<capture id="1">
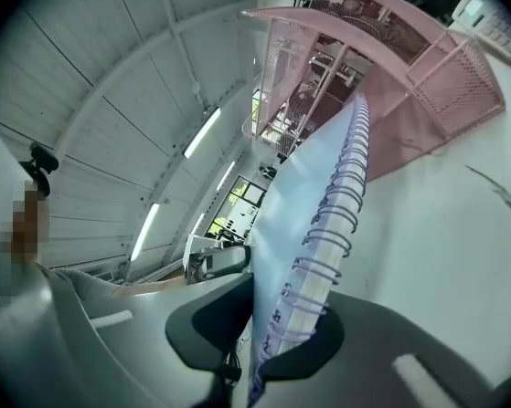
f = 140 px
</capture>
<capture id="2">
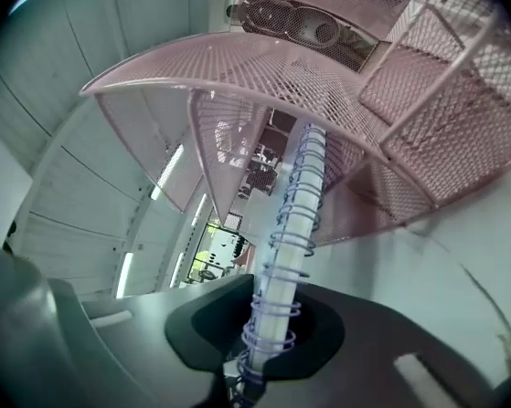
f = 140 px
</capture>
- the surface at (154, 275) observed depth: 3.27 metres
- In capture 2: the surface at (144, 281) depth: 2.75 metres
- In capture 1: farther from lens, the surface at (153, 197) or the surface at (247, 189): the surface at (247, 189)
